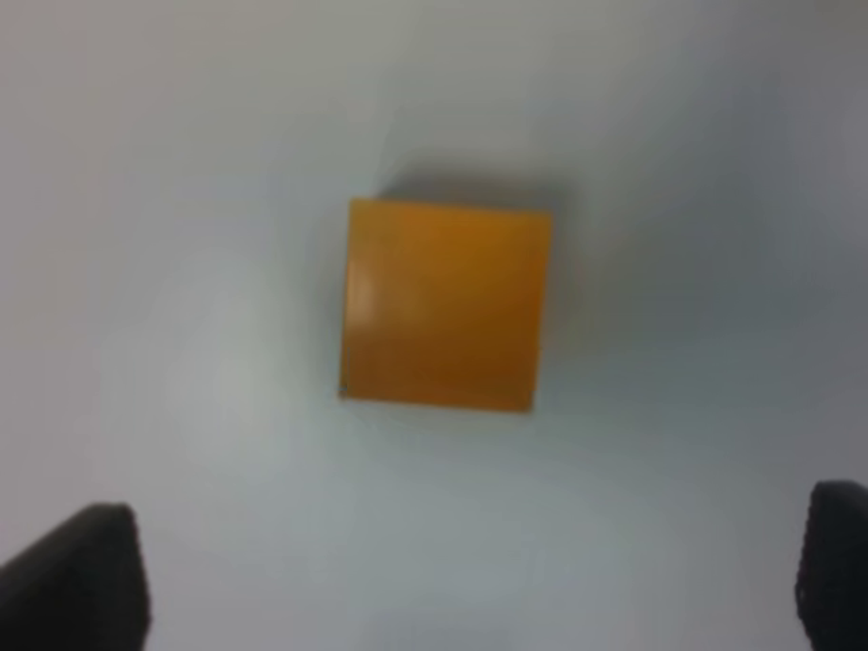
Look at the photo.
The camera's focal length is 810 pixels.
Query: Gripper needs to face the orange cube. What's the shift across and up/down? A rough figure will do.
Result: 0 cm left, then 2 cm up
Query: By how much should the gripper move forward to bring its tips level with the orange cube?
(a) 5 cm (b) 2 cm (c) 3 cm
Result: a
